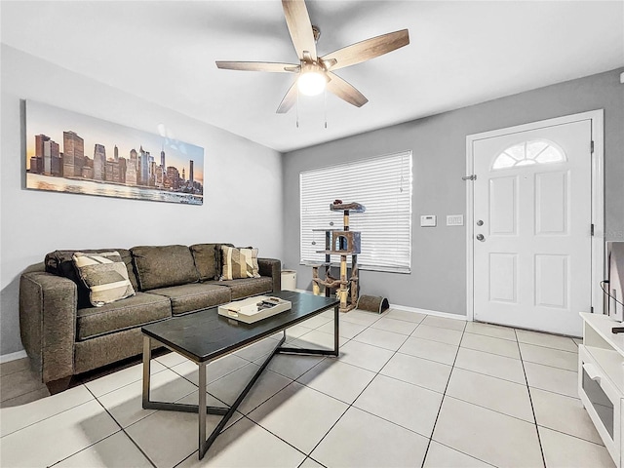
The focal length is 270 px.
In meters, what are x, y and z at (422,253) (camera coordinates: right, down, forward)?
(1.45, 0.26, 3.52)

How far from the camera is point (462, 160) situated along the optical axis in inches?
127

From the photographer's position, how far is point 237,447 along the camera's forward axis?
4.27 ft

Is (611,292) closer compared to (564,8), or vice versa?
(611,292)

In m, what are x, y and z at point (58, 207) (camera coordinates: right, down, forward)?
(-2.31, -0.24, 2.44)

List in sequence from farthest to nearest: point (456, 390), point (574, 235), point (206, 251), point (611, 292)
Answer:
point (206, 251)
point (574, 235)
point (456, 390)
point (611, 292)

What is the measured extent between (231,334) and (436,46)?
2600mm

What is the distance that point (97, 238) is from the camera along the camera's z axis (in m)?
2.68

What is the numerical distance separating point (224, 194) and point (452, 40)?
10.4 feet

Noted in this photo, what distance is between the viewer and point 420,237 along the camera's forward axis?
139 inches

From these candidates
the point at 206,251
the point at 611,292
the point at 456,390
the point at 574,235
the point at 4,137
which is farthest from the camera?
the point at 206,251

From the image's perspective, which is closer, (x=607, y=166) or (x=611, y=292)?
(x=611, y=292)

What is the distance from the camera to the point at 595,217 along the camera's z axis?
2543 millimetres

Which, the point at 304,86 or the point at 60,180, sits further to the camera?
the point at 60,180

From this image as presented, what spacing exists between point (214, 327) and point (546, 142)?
11.7ft

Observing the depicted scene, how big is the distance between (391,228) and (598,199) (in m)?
2.04

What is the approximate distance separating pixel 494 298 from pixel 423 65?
101 inches

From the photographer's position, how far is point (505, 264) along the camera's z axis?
9.83 ft

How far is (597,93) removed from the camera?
8.36ft

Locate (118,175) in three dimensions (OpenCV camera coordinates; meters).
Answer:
(-2.02, -0.61, 2.80)

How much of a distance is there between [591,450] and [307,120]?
3.68m

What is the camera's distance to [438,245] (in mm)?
3410

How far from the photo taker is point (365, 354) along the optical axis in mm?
2314
